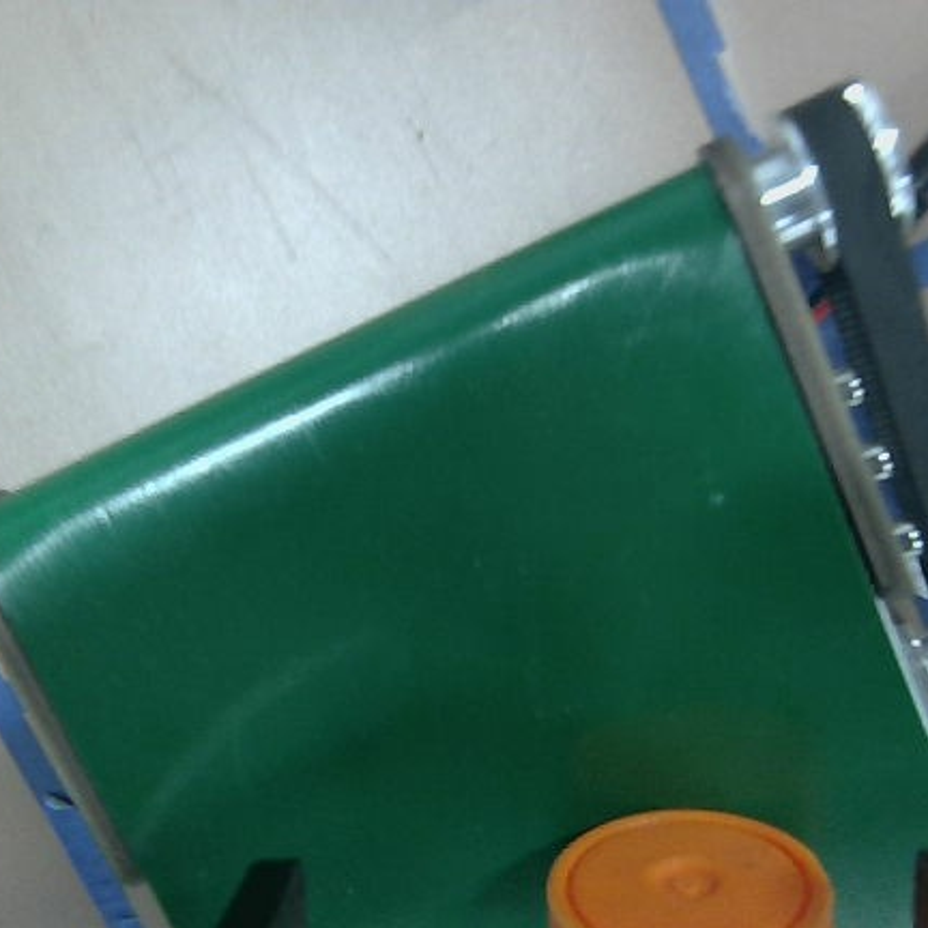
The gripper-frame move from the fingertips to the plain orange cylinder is 14 millimetres right, 4 millimetres down and 4 millimetres back.
